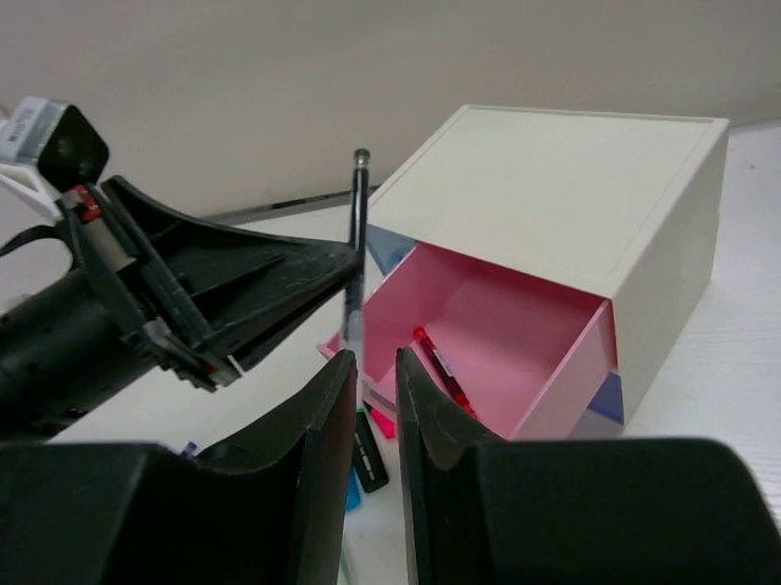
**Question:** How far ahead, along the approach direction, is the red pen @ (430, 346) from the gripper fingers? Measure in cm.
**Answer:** 12.9 centimetres

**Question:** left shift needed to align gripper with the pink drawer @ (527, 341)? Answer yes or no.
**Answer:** No

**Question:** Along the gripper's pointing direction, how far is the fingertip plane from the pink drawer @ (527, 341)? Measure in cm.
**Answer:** 11.8 centimetres

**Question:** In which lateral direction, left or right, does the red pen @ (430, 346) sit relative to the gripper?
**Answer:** Right

